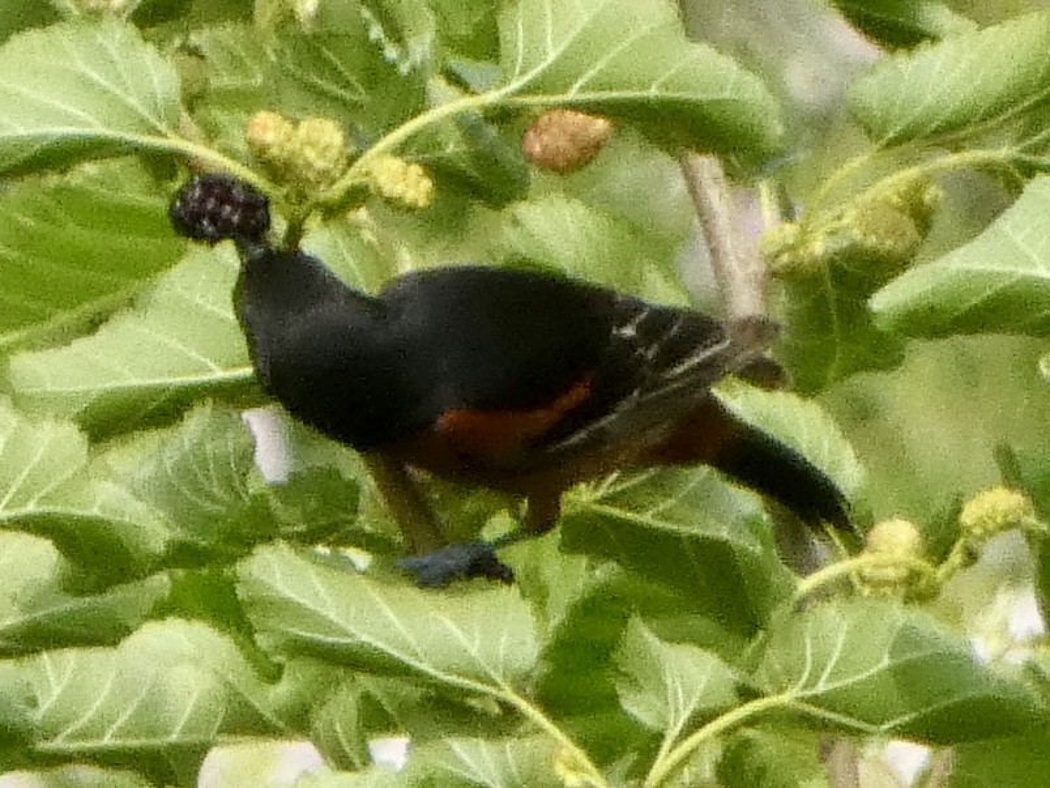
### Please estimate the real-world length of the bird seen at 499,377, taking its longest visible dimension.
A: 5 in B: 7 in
B: 7 in

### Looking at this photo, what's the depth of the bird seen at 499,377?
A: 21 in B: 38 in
A: 21 in

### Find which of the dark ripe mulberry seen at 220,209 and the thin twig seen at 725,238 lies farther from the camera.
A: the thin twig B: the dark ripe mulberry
A: the thin twig

